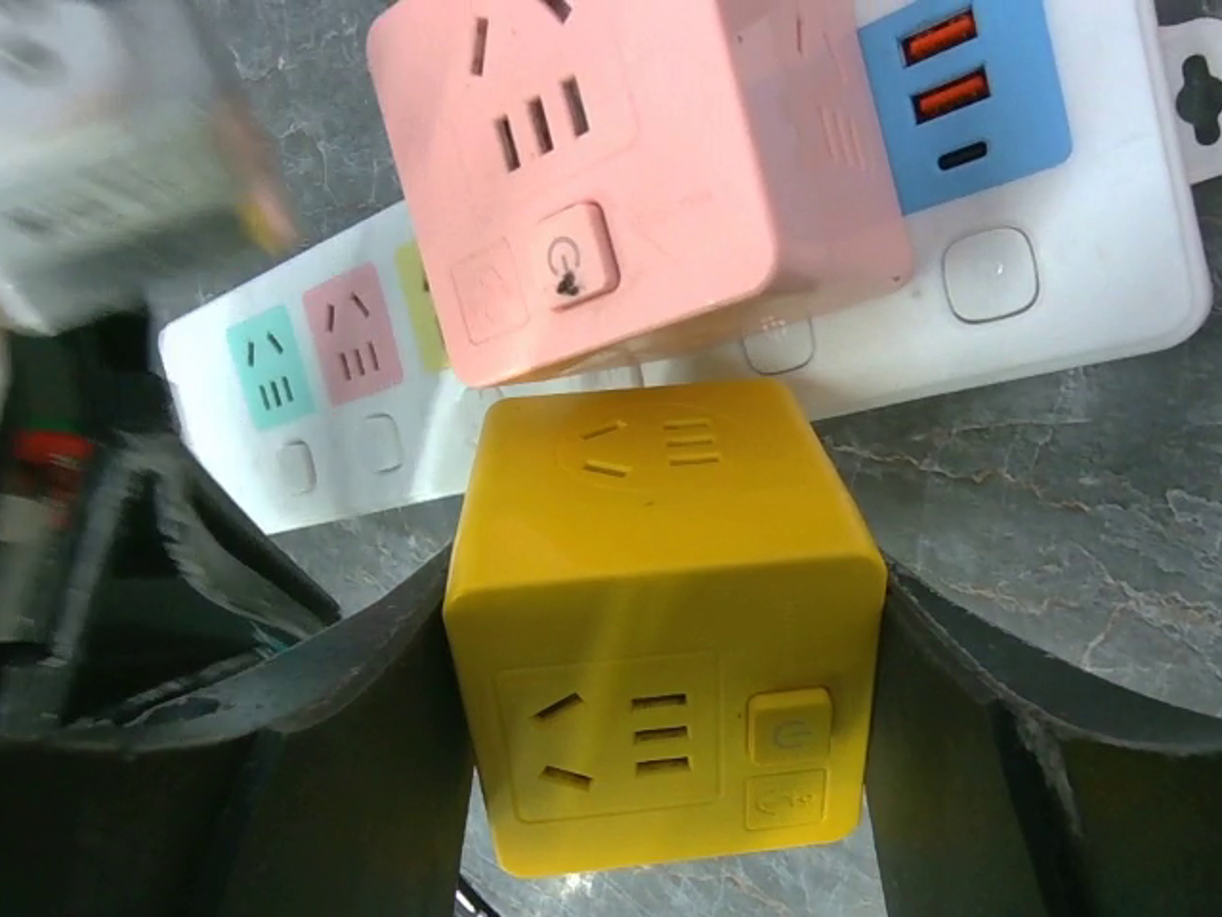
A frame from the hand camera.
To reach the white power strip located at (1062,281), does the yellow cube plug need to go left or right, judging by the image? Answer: right
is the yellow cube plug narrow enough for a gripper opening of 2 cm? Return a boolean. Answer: false
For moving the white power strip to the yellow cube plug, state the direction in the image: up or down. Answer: down
